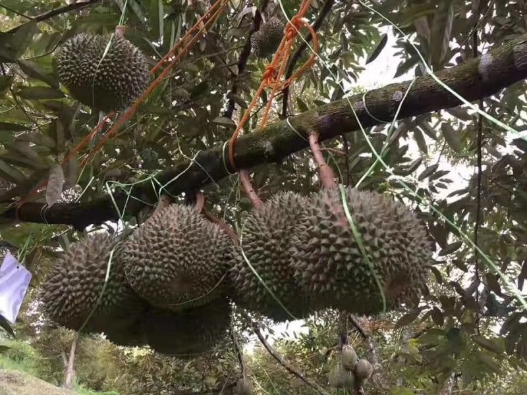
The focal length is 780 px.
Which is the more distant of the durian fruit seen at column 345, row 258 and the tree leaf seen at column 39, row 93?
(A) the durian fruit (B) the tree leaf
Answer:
B
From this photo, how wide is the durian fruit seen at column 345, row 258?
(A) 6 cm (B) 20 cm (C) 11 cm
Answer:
B
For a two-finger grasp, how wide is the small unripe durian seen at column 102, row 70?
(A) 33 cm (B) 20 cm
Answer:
B
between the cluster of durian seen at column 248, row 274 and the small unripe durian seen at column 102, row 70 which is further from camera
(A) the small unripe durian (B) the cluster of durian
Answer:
A
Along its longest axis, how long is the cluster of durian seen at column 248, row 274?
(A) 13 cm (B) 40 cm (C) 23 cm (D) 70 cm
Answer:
D
